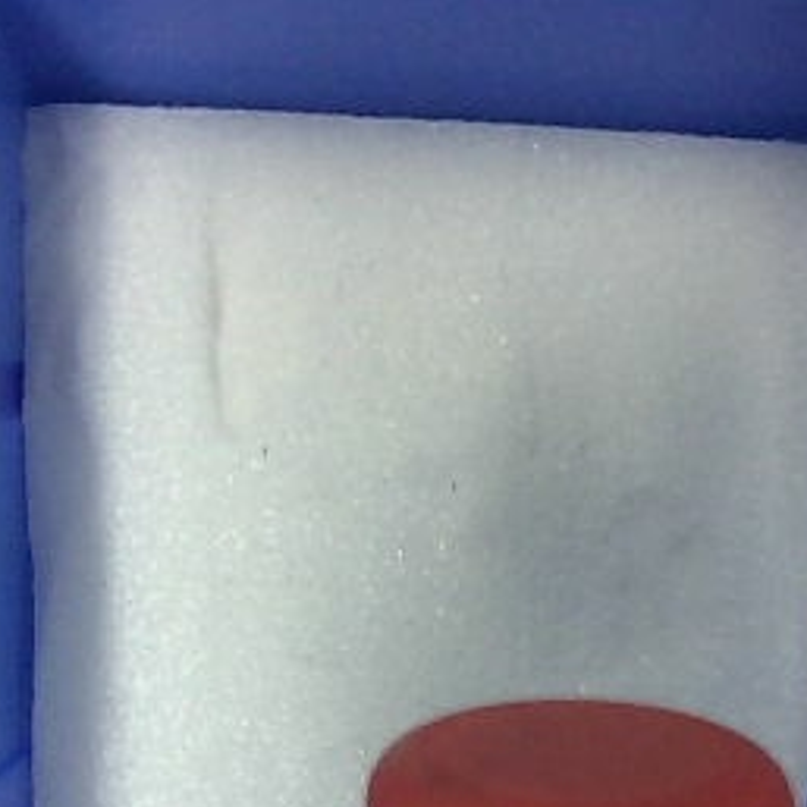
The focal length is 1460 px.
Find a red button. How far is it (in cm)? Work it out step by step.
Location: (591, 802)
Opposite edges: (368, 802), (792, 802)
Size in pixels = 792 - 368 = 424 px
Real size ≈ 3.7 cm
Depth = focal length · real size / size in pixels = 1460 · 3.7 / 424 = 12.7 cm
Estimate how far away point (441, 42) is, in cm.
25.5
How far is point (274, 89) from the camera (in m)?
0.27
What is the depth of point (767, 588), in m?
0.29
